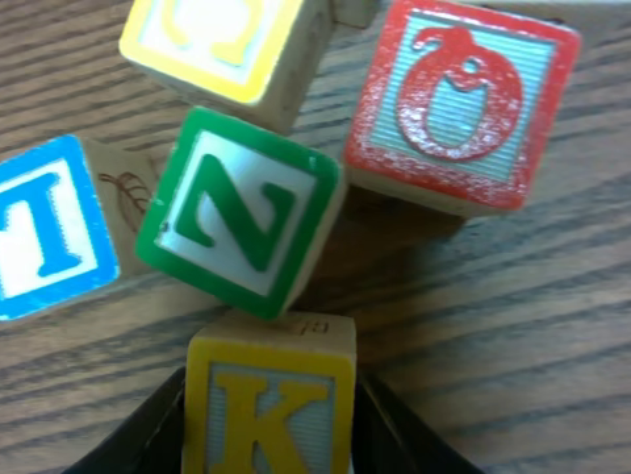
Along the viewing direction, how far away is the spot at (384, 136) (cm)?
Estimated at 7.1 cm.
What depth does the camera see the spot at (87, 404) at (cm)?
10.9 cm or so.
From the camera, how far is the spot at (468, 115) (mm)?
It's about 70 mm away.
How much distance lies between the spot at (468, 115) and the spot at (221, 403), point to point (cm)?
Somewhere around 6.4 cm.
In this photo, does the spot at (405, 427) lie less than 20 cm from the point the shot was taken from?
yep
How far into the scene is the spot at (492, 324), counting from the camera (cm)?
The spot at (492, 324) sits about 9.9 cm away.
